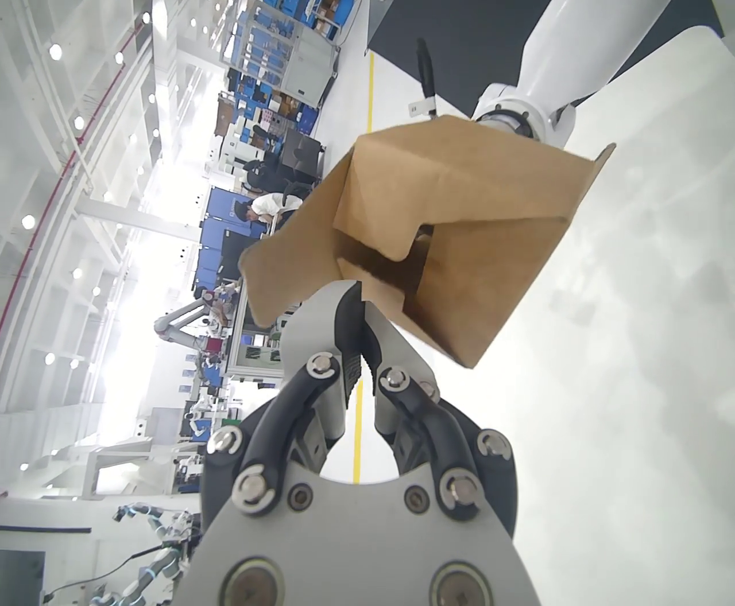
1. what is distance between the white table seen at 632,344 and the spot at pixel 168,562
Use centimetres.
417.8 cm
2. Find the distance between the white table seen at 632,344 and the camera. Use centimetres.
34.3 cm
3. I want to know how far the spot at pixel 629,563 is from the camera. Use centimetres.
28.7 cm
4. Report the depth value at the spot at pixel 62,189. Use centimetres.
550.2 cm
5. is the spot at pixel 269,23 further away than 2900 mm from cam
yes
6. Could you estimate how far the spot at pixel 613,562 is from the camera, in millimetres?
302 mm
